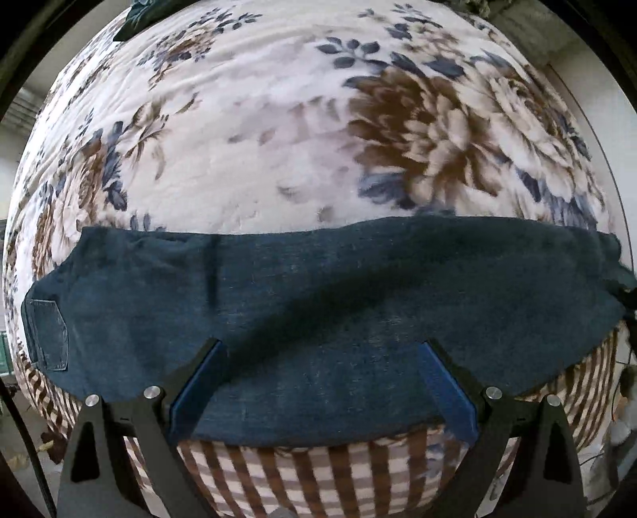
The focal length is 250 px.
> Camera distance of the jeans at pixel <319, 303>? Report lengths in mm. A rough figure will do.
176mm.
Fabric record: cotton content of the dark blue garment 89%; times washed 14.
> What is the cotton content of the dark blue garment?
89%
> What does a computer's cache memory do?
It keeps frequently used data close to the processor so it can be reached faster.
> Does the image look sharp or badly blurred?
Fairly sharp
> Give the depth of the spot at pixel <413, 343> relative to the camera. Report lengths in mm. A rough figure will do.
161mm.
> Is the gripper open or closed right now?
Open
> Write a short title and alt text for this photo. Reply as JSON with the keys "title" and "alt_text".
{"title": "Jeans laid out under a gripper", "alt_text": "A wide-angle view of dark blue jeans lying on floral and checked fabric, with two dark gripper fingers at the bottom."}
